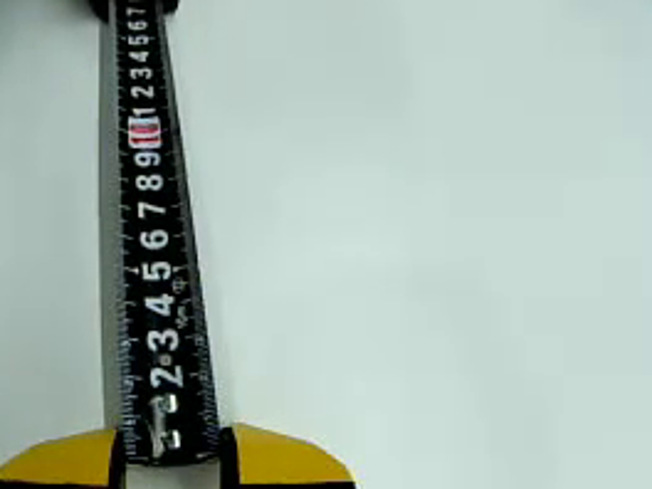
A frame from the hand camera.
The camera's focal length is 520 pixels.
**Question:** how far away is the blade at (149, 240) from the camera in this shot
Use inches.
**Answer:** 5.7 in.

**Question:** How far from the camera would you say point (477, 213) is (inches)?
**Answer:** 7.4 in.

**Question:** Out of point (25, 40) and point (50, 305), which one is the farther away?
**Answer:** Point (25, 40).

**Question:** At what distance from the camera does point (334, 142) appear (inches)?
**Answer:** 7.4 in.

